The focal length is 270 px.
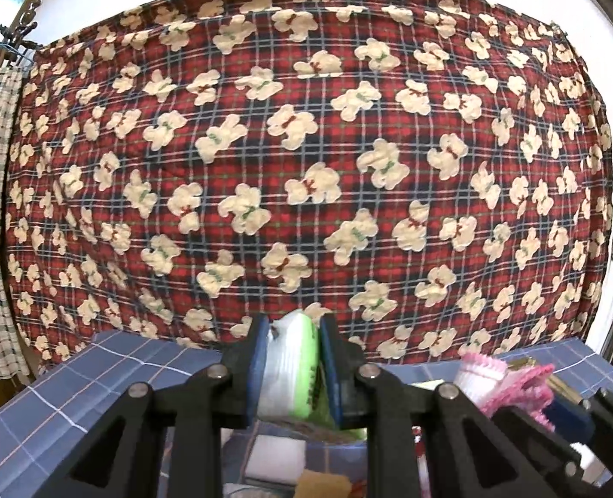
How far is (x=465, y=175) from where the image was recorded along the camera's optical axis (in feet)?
1.155

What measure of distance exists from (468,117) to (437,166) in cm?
11.0

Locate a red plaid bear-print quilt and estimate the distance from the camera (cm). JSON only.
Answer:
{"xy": [301, 154], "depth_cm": 34.8}

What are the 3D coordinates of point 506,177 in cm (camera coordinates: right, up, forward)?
(35.8, 12.8, 35.6)

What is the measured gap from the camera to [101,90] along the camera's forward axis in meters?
0.342

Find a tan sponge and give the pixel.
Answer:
(319, 493)

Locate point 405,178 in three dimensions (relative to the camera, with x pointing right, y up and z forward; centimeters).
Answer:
(14.3, 10.1, 35.1)

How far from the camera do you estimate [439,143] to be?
33.8 cm

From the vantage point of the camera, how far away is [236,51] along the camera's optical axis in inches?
13.27

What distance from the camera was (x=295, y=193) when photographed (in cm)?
35.7

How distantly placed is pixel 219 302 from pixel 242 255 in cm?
8.9

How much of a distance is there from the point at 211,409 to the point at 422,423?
2.54 inches

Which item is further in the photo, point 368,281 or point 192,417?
point 368,281

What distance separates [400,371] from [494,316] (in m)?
0.226

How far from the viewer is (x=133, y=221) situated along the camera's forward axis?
1.215 ft

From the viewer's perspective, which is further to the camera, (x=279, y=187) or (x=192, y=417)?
(x=279, y=187)

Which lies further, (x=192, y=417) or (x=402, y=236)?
(x=402, y=236)

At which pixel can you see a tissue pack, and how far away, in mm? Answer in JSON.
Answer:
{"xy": [288, 374], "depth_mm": 92}

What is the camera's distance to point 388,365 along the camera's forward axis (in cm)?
42.6

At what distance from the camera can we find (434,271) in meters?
0.385
